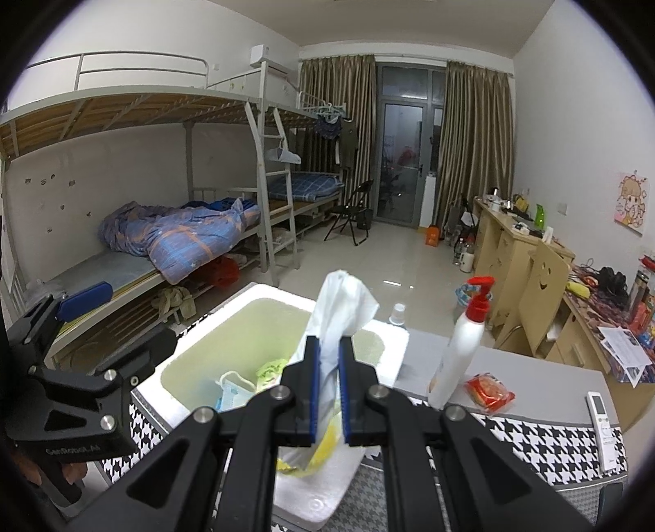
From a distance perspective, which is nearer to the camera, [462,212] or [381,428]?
[381,428]

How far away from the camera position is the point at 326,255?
8.668 feet

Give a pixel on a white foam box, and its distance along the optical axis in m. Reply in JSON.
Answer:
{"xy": [283, 293], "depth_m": 0.266}

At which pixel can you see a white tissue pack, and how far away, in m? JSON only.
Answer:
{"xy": [342, 303], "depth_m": 0.129}

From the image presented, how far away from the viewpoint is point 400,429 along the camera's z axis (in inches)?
2.38

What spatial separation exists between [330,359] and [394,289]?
203.3 cm

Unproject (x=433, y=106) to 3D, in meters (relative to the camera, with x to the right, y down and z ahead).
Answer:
(1.543, -2.528, 2.793)

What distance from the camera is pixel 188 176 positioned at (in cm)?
212.3

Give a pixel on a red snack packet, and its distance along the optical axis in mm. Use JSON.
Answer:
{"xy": [489, 393], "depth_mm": 294}

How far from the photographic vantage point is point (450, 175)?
9.848 feet

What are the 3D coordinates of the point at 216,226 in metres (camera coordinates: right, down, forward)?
(-0.674, -0.318, 1.395)

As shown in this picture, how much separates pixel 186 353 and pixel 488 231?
2596 mm

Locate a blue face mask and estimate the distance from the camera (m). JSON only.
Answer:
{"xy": [231, 393], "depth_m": 0.211}

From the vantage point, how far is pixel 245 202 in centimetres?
187.7

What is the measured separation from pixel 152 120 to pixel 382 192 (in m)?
3.280

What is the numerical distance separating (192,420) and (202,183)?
2.847m

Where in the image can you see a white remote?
[604,426]

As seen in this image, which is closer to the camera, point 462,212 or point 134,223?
point 134,223

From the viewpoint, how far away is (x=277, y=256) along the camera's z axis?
253.2 cm

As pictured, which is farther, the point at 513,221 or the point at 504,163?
the point at 504,163

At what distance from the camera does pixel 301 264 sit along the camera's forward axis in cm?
241.3

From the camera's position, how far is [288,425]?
0.223ft

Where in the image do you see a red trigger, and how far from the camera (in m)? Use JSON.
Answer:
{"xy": [480, 308], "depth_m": 0.248}
